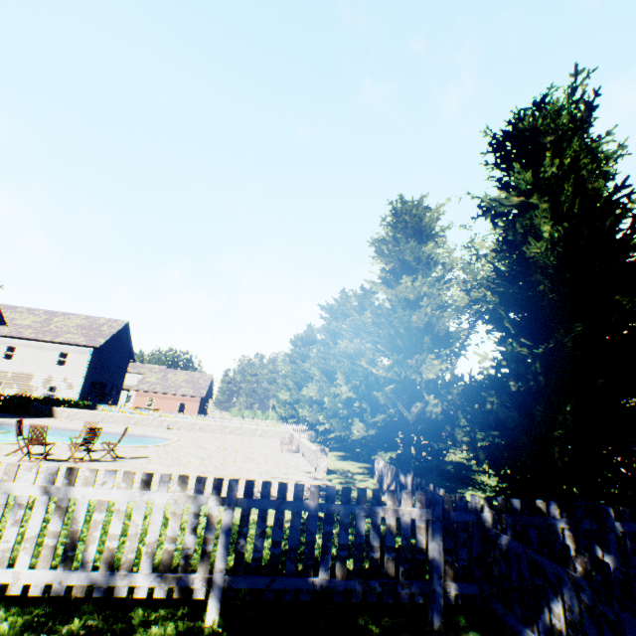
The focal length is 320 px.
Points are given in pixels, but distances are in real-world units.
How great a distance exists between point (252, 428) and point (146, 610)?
80.3 feet

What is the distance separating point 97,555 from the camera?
4.63 meters

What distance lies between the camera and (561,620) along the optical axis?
10.1 ft

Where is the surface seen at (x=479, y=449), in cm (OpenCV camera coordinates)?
(394, 322, 777)

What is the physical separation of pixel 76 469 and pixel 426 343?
1290cm

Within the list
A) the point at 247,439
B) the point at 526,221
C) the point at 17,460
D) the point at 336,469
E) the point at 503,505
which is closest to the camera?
the point at 503,505

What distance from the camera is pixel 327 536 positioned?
3953 millimetres

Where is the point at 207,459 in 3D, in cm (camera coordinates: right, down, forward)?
(-469, 600, 1347)

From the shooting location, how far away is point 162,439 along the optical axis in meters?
21.0

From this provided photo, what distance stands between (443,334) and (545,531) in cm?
1015

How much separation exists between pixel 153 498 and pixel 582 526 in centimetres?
579

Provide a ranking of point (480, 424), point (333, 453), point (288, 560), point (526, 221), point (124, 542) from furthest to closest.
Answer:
point (333, 453) > point (480, 424) > point (526, 221) > point (124, 542) > point (288, 560)

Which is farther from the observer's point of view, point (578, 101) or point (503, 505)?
point (578, 101)

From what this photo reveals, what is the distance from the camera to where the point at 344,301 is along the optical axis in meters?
25.1

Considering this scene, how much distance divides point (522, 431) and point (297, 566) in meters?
4.91

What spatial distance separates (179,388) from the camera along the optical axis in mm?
54188

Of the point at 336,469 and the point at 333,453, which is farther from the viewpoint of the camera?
the point at 333,453

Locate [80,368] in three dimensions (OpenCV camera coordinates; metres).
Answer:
(-25.06, 5.31, 33.62)

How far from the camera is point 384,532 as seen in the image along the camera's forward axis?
683 centimetres

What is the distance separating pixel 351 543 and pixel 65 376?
1510 inches

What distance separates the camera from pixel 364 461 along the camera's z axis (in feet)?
61.1

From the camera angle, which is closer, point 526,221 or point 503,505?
point 503,505

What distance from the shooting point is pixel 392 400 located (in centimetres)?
1342
